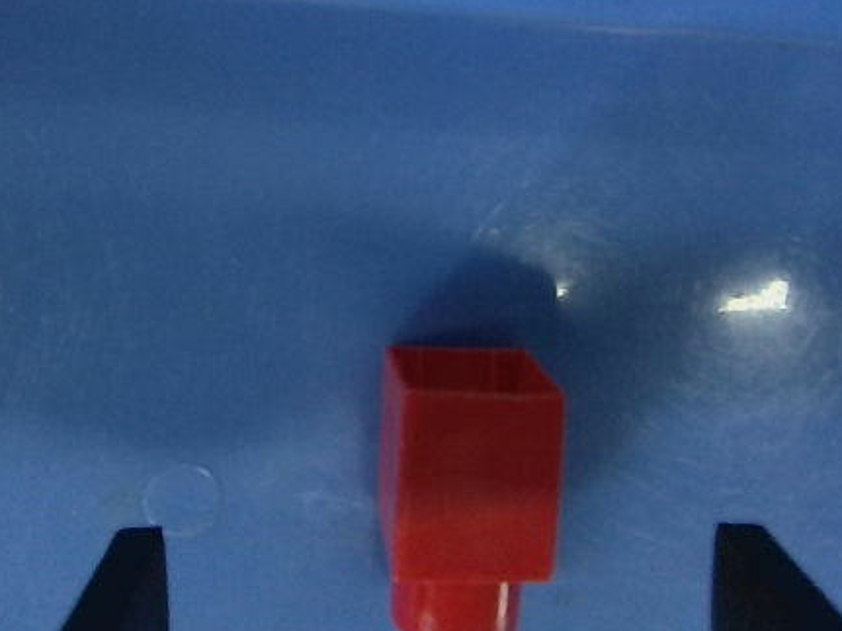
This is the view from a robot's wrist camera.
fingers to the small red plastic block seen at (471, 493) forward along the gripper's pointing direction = 1 cm.
